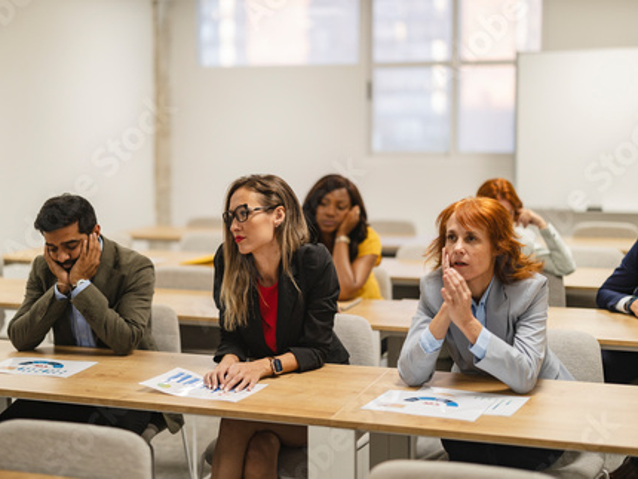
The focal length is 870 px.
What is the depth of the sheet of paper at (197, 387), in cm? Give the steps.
Edge pixels: (140, 383), (267, 384)
Physical size ≈ 38.8 cm
Size in pixels = √((267 - 140)² + (384 - 383)²) = 127 px
Distance from the camera = focal length × physical size / size in pixels = 870 × 38.8 / 127 = 265.8 cm
